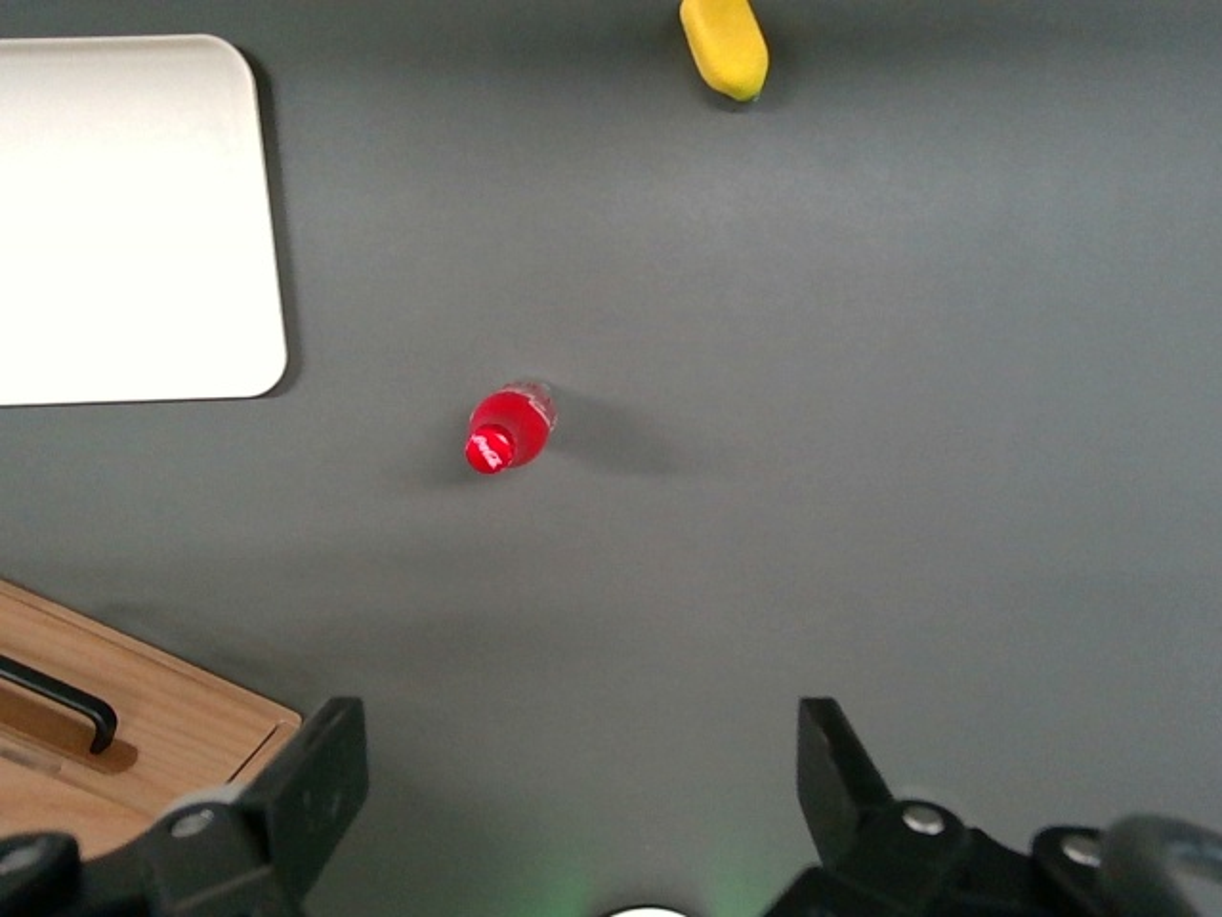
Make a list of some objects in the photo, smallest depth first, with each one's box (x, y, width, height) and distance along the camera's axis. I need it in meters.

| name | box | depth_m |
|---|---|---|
| red bottle | [466, 380, 90, 94] | 0.455 |
| yellow banana | [680, 0, 89, 101] | 0.527 |
| white tray | [0, 36, 286, 369] | 0.576 |
| wooden drawer box | [0, 581, 302, 275] | 0.577 |

